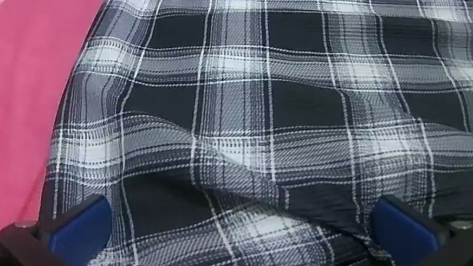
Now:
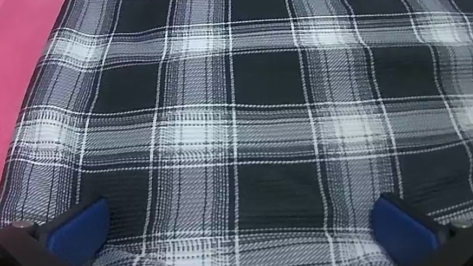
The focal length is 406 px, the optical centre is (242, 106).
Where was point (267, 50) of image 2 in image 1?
[296, 12]
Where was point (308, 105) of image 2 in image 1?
[327, 54]
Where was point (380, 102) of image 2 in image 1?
[386, 56]
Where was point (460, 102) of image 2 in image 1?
[454, 63]
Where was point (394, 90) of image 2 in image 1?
[398, 49]
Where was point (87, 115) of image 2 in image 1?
[142, 48]
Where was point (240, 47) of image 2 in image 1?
[273, 8]
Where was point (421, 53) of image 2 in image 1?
[423, 25]
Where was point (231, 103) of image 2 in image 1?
[264, 47]
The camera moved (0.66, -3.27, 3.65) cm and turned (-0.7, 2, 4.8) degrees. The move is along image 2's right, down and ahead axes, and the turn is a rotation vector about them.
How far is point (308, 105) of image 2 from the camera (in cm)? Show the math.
Same point in image 1: (327, 54)
Lens distortion: small
With the camera's turn undone = (327, 54) rotated by (0.7, -2, -4.8) degrees = (308, 43)
Shift in y = 43 - 105 = -62 px
Pixels from centre = 43 - 106 = -63 px
Depth = (focal length × move down - pixels from centre × move ahead) / shift = (406 × (-3.27) - (-63) × 3.65) / (-62) = (-1327.62 - (-229.95)) / (-62) = -1097.67 / (-62) = 17.7 cm
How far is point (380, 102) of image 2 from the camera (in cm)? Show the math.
Same point in image 1: (386, 56)
Lens distortion: too large to triangulate
Estimated depth ≈ 17.3 cm
